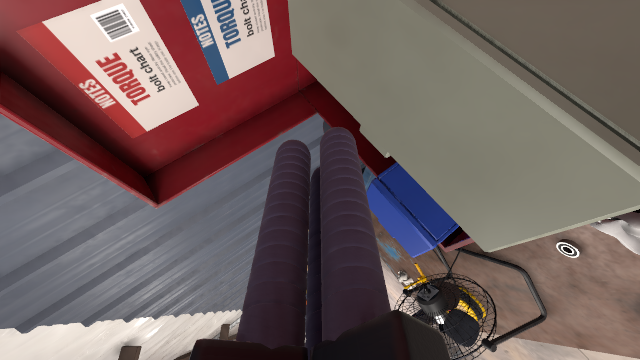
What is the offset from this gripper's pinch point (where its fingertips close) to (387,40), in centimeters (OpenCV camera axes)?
(4.2, -7.2, 2.8)

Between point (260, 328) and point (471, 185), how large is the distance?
0.540 feet

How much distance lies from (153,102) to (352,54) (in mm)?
323

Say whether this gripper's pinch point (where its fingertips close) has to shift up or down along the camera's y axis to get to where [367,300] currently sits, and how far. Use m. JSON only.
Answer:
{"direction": "down", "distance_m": 0.041}

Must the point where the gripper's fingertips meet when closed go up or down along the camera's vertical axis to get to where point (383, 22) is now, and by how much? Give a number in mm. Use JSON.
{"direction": "up", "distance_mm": 80}

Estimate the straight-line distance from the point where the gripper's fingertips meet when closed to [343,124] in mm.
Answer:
421

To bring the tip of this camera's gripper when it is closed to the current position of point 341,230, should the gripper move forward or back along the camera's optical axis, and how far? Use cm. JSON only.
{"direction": "back", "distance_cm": 6.3}

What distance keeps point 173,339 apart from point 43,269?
6.105 feet

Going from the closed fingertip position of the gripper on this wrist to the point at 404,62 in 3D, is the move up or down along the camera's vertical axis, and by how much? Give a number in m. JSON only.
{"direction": "up", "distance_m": 0.058}

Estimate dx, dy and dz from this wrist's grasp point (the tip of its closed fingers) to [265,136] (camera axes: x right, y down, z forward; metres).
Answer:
(-0.106, -0.071, 0.391)

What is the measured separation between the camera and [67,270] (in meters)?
0.686

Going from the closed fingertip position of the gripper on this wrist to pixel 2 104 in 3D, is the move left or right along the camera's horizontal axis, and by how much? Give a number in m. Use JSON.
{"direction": "left", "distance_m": 0.271}

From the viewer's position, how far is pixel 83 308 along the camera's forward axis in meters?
0.885

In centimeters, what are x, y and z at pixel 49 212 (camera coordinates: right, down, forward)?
(-52.4, 6.3, 52.8)

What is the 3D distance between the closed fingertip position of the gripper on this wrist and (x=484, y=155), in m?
0.096

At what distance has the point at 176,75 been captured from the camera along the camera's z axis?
0.382 metres

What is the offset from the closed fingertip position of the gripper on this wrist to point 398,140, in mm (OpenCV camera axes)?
(63, -17, 77)

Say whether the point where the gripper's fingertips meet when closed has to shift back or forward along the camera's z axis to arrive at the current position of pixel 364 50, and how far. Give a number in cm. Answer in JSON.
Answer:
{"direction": "forward", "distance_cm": 5.0}

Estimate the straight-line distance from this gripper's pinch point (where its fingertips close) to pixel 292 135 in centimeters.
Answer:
74.9

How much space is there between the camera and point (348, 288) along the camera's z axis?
2.51 inches
